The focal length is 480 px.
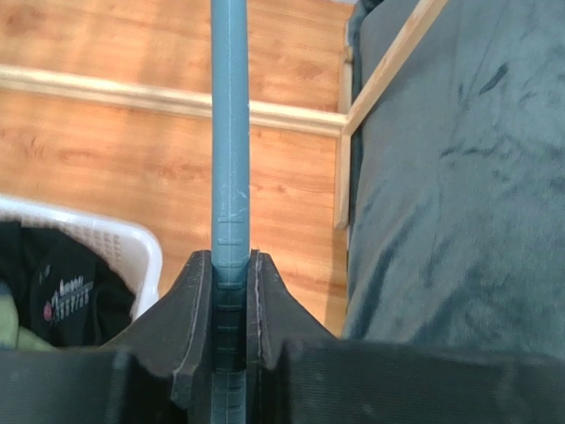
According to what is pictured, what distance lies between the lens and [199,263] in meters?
0.126

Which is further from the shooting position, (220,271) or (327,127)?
(327,127)

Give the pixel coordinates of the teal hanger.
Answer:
(229,110)

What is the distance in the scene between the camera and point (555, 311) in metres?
0.387

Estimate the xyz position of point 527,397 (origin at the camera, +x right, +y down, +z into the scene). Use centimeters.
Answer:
(1.6, 1.2, 3.4)

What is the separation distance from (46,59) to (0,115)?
104mm

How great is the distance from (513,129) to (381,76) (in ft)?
0.489

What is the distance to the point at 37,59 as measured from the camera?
616mm

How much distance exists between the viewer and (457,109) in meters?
0.482

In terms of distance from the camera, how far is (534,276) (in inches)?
15.64

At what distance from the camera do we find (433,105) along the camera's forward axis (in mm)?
506

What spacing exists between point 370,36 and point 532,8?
8.74 inches

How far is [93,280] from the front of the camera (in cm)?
43.0

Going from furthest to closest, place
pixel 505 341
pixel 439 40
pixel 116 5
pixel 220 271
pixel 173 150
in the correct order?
1. pixel 116 5
2. pixel 173 150
3. pixel 439 40
4. pixel 505 341
5. pixel 220 271

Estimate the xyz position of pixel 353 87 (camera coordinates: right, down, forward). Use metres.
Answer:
(0.097, -0.174, 0.677)

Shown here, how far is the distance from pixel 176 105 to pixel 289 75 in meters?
0.175

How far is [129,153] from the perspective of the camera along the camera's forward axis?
0.599 metres

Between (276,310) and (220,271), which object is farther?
(220,271)
